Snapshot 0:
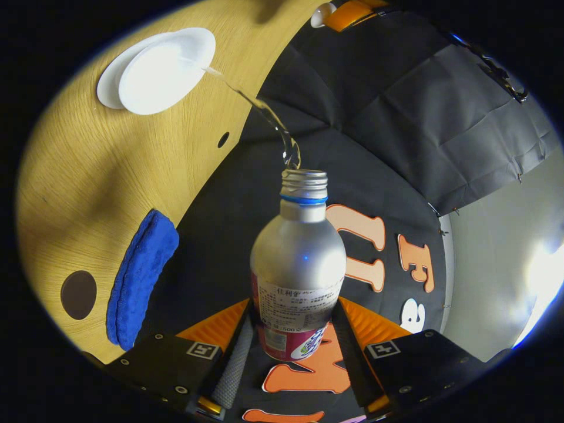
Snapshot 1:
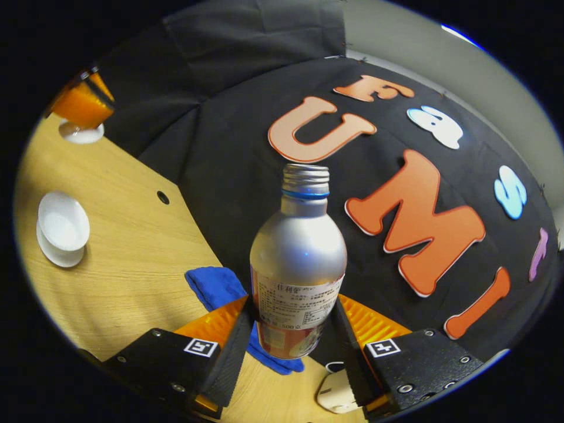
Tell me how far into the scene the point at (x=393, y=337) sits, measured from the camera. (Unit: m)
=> 0.063m.
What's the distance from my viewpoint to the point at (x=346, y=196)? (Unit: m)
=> 0.455m.
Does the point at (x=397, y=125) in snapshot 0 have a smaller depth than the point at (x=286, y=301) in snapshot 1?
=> No.
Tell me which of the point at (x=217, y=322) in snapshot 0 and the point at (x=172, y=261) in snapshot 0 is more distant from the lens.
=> The point at (x=172, y=261) in snapshot 0.
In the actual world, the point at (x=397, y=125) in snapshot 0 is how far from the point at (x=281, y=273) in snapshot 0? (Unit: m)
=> 0.920m.
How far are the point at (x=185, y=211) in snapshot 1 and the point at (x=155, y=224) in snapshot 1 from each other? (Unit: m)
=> 0.198m.
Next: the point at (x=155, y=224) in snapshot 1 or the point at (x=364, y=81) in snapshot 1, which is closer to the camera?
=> The point at (x=155, y=224) in snapshot 1.
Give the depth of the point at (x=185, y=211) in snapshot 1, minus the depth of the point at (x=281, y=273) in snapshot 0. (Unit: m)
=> 0.502m.
